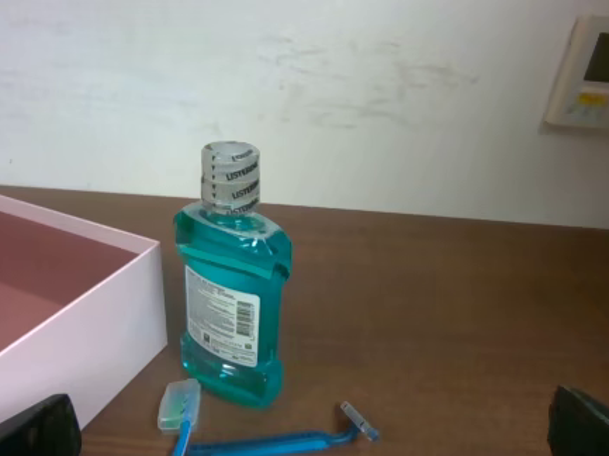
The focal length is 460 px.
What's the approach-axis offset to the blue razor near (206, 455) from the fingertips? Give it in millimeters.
123 millimeters ahead.
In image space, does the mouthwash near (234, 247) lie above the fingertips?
Yes.
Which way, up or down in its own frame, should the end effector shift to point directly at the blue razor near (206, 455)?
Shift down.
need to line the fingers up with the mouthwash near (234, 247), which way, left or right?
Hmm, left.
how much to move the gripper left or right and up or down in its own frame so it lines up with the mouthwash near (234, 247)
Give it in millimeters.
Move 36 millimeters to the left and 32 millimeters down.
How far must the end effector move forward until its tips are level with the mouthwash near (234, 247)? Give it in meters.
About 0.160 meters along the axis.
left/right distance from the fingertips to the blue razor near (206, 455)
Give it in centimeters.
I'd say 5.5 centimeters to the left.
